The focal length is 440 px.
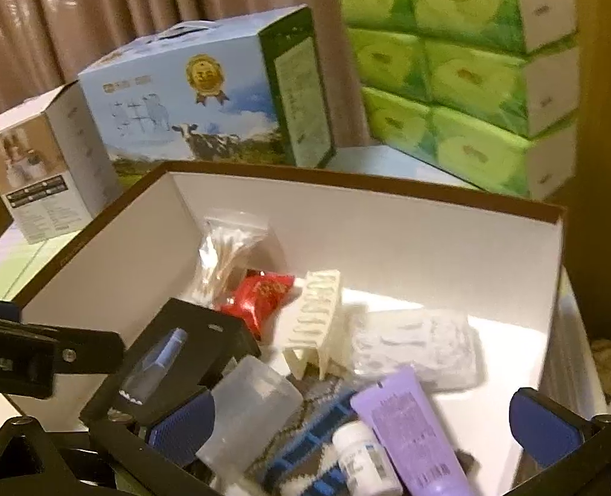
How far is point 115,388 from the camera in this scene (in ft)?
0.98

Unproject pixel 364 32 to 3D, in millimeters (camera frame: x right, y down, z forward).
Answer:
(62, -253, 483)

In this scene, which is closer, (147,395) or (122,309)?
(147,395)

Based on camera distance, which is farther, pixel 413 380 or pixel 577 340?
pixel 577 340

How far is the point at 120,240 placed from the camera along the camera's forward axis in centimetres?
37.4

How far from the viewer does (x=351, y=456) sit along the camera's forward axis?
0.23 metres

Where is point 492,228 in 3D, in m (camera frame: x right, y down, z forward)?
(0.118, -0.014, 0.270)

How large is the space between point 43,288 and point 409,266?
0.931 feet

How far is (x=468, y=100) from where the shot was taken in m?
0.41

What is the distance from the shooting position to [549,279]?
0.27 m

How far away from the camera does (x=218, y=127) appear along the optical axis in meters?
0.47

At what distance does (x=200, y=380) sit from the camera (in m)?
0.29

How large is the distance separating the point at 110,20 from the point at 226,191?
1252mm

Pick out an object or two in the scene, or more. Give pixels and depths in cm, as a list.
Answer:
- purple tube (415, 439): 23.1 cm
- small white pill bottle (367, 463): 22.1 cm

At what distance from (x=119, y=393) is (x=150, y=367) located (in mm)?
30

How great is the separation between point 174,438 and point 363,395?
0.20 metres

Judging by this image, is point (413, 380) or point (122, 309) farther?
point (122, 309)

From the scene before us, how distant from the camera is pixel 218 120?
466mm
